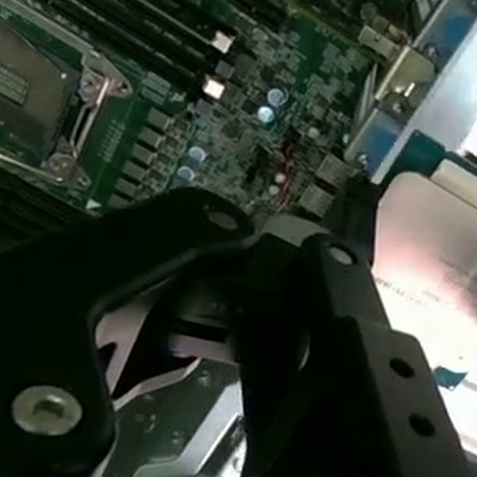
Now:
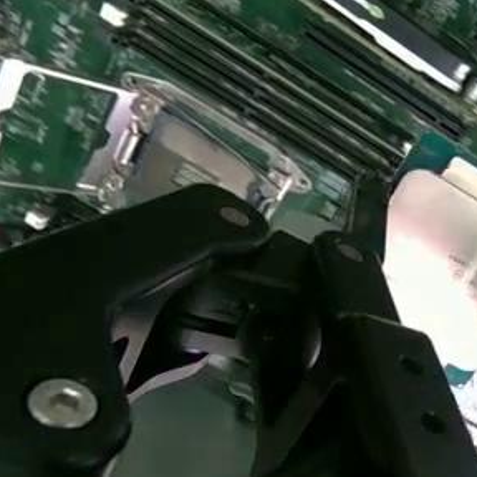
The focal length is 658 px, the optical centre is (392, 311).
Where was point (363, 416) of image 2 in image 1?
on the gripper
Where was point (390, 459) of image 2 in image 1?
on the gripper
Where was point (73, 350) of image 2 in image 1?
on the gripper
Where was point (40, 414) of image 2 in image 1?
on the gripper
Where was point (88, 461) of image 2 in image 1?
on the gripper
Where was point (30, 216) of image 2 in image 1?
out of view
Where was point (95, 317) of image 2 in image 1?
on the gripper
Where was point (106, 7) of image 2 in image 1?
out of view
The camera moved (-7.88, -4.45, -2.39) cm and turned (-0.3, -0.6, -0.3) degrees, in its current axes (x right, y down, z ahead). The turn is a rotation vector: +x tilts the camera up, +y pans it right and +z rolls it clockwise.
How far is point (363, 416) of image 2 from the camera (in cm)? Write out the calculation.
In image 1: it moves with the camera, so can't triangulate
Depth by eye: about 8.1 cm
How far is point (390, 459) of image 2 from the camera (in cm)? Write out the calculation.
In image 1: it moves with the camera, so can't triangulate
Depth by eye: about 7.4 cm
